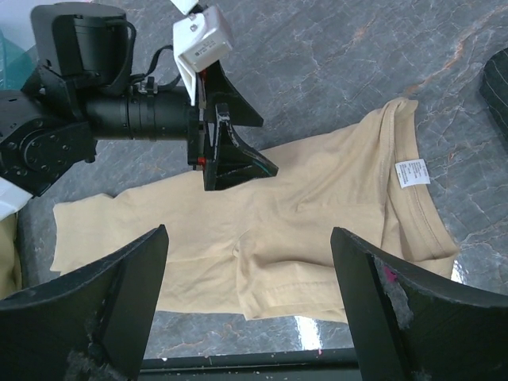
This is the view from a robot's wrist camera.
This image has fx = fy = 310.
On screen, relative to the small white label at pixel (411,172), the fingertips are lower.
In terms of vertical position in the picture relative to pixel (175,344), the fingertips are further up.
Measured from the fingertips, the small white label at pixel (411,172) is 26.1 cm away.
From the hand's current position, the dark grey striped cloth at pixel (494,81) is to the right.
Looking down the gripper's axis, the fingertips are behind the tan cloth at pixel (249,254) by 11.8 cm.
